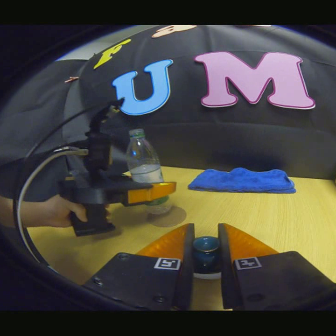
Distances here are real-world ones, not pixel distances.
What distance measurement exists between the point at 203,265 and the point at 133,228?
0.945ft

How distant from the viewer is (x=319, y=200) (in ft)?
0.827

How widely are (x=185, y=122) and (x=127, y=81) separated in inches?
14.54

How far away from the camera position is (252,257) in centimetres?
6.2

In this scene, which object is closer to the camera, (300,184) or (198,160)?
(300,184)

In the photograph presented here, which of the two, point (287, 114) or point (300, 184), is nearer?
point (287, 114)

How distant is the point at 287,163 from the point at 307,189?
0.133 metres

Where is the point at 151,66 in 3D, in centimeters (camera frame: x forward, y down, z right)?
(47.9, -46.3, -10.2)

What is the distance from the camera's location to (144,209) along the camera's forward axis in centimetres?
42.3

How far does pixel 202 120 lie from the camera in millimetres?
491

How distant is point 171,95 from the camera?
49.9cm

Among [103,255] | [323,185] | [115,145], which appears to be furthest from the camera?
[115,145]

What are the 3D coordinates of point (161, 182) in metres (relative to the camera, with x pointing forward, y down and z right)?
(0.297, 0.033, -0.014)

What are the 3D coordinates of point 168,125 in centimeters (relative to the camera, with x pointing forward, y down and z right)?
(57.3, -18.9, -0.1)

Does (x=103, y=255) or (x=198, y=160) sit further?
(x=198, y=160)

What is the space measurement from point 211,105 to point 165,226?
1.424 ft

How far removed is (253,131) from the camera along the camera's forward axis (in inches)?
16.36

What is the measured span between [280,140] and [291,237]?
35.1 centimetres

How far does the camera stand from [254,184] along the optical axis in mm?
407

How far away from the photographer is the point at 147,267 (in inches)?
2.56

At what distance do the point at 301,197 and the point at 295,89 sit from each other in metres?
0.385

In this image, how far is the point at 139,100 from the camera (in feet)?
1.864

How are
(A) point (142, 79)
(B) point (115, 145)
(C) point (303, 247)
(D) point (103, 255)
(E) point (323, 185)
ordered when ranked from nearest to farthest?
1. (C) point (303, 247)
2. (D) point (103, 255)
3. (E) point (323, 185)
4. (A) point (142, 79)
5. (B) point (115, 145)
